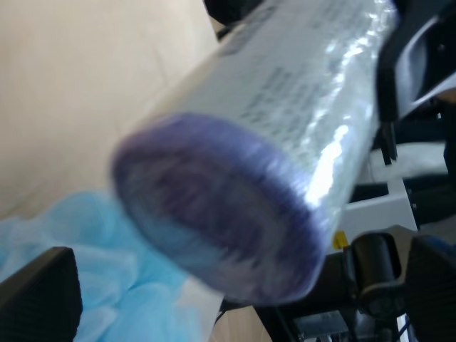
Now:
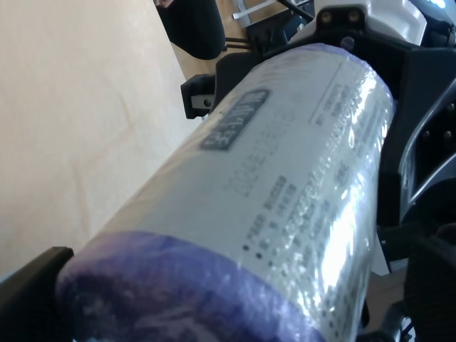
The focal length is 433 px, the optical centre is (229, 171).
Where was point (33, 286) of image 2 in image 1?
on the gripper
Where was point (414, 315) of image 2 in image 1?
on the gripper
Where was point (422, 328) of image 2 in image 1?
on the gripper
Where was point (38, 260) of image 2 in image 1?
on the gripper
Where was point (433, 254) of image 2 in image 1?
on the gripper
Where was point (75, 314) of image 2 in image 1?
on the gripper
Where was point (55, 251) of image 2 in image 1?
on the gripper
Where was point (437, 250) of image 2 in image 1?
on the gripper
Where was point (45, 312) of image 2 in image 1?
on the gripper
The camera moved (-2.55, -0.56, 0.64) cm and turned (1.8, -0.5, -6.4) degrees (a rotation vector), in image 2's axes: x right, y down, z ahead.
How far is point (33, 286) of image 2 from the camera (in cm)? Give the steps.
Match in image 1: it moves with the camera, so can't triangulate
Depth by eye ≈ 9.4 cm
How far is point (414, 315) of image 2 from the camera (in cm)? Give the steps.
Match in image 1: it moves with the camera, so can't triangulate
Depth by eye ≈ 11.2 cm
